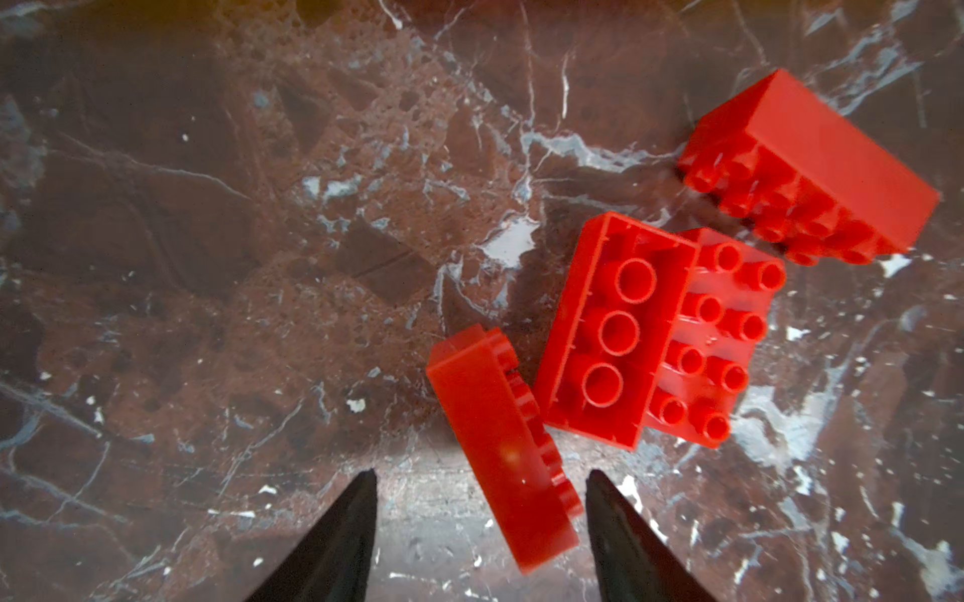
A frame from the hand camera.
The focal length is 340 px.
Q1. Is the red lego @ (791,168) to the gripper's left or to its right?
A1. Right.

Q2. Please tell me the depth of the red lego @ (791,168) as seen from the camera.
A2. 3.9 in.

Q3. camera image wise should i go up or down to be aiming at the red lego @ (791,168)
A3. Up.

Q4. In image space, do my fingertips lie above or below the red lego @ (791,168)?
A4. Below.

